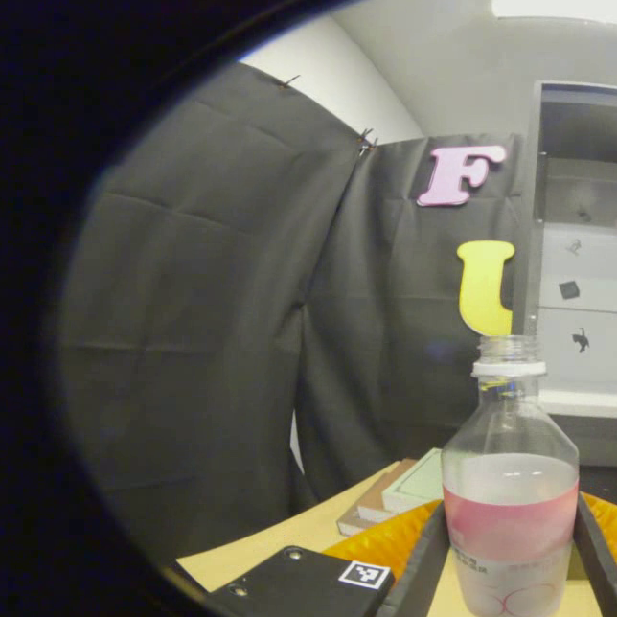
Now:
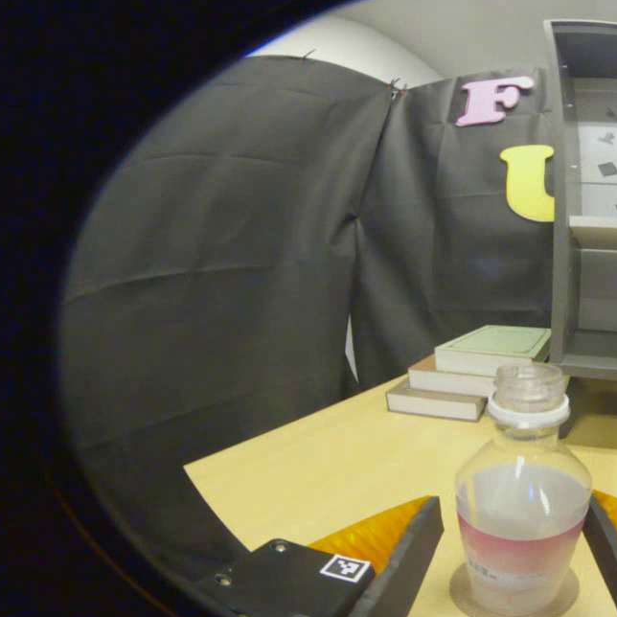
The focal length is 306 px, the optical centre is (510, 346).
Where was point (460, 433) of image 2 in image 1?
hidden
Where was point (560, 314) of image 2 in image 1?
hidden
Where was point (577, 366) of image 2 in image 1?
hidden
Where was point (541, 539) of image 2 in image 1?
moved
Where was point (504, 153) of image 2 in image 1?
[462, 249]
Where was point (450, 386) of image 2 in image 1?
hidden
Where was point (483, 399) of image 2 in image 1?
hidden
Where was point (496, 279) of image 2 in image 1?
[443, 392]
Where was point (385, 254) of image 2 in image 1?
[331, 349]
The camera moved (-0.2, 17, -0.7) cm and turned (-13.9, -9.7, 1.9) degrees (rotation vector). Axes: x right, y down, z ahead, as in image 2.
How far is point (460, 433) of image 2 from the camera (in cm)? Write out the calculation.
Match in image 1: hidden, so can't triangulate
Depth ≈ 47.8 cm
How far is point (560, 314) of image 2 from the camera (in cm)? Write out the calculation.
Match in image 1: hidden, so can't triangulate
Depth ≈ 38.9 cm
